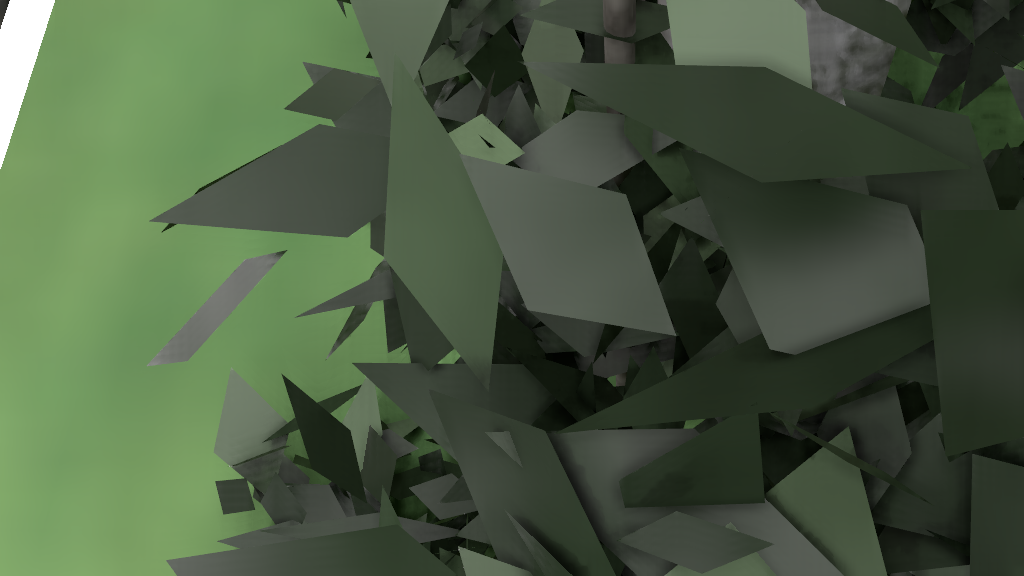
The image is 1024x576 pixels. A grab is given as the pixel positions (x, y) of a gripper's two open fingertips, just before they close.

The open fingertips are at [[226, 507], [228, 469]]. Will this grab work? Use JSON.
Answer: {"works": true}

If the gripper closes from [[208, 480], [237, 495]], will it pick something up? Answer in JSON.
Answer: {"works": false, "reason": "slips"}

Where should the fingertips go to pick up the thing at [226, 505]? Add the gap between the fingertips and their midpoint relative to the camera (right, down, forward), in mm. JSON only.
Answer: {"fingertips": [[207, 480], [263, 492]], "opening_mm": 86, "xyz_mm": [-366, 263, 1183]}

